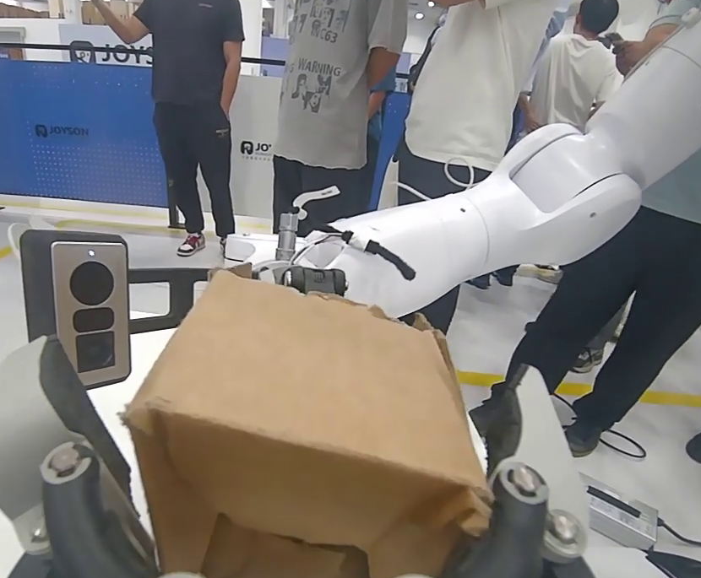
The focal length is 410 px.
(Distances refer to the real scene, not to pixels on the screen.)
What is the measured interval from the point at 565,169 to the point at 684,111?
4.11 inches

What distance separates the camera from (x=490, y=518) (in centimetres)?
7.3

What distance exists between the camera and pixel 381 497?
0.08 metres

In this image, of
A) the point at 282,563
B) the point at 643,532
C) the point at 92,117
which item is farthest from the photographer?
the point at 92,117

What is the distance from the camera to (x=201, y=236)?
2.59 m

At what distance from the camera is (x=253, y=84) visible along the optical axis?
2646mm

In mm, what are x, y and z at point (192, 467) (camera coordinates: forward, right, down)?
(77, -33, 37)

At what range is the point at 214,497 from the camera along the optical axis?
8.0 centimetres

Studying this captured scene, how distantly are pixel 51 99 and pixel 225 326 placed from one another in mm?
3432

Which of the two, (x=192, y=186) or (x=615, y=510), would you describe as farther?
(x=192, y=186)

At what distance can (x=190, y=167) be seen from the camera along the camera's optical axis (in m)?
2.34

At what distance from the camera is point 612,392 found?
4.419 ft

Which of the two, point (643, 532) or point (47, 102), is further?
point (47, 102)

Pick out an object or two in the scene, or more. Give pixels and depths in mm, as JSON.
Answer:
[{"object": "carton", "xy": [299, 418], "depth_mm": 80}, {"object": "small grey power brick", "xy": [620, 514], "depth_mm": 1123}]

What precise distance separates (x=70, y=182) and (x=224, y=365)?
3489 millimetres

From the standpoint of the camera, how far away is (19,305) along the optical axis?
1678mm

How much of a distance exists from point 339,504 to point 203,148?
241.8cm

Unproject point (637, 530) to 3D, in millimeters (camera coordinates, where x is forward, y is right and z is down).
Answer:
(1072, 789, 652)
